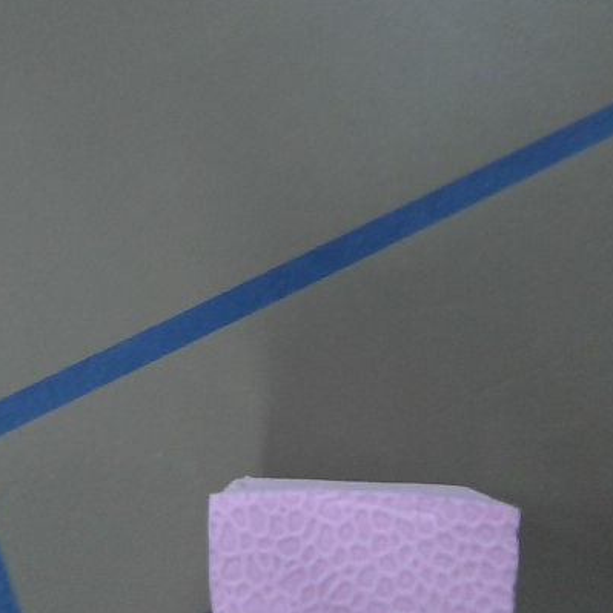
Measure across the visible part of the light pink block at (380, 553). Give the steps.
True size ≈ 7.0 cm
Endpoints: (208, 553), (520, 553)
Size in the image = 520 − 208 = 312 px
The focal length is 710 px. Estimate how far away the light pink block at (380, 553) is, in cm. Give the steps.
Depth = focal length × true size ÷ size in the image = 710 × 7.0 ÷ 312 = 15.9 cm
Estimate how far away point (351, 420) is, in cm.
21.8
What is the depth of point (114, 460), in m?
0.213
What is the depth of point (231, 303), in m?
0.226
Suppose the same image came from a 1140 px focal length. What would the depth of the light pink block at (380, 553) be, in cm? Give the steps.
Depth = focal length × true size ÷ size in the image = 1140 × 7.0 ÷ 312 = 25.6 cm
